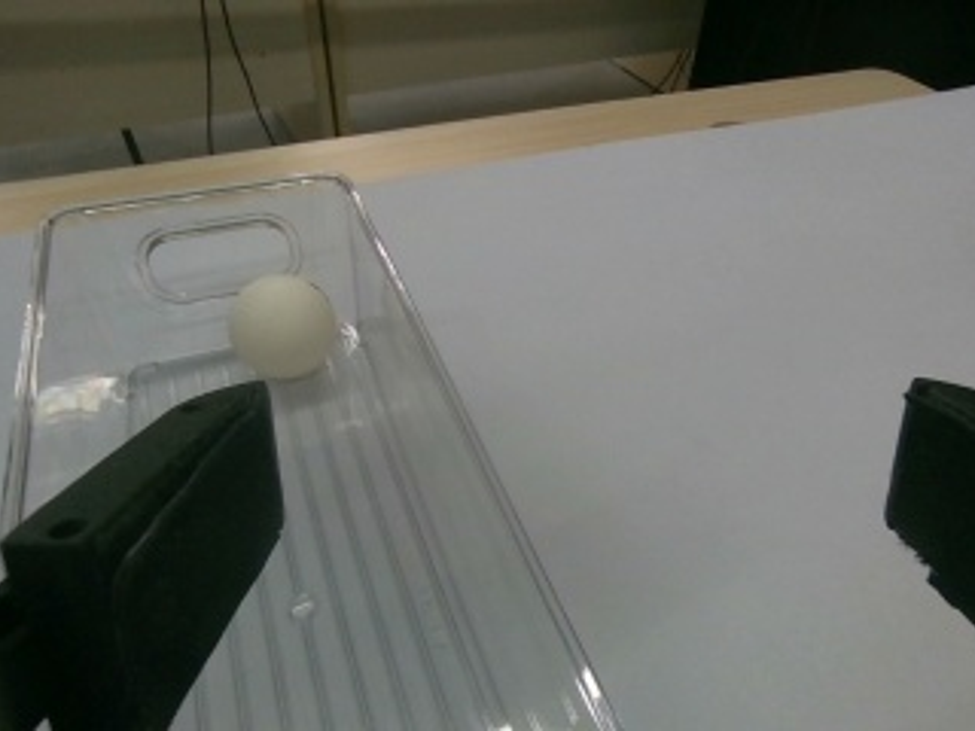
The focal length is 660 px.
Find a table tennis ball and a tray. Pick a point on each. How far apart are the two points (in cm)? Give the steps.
Table tennis ball: at (278, 318), depth: about 24.3 cm
Tray: at (400, 632), depth: about 19.4 cm
Gap across the image: about 11.0 cm
Depth gap = 24.3 - 19.4 = 4.9 cm
Total distance = sqrt(gap across the image^2 + depth gap^2) = sqrt(11.0^2 + 4.9^2) = 12.0 cm
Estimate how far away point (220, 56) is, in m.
1.236
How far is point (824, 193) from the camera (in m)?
0.405
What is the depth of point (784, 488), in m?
0.242
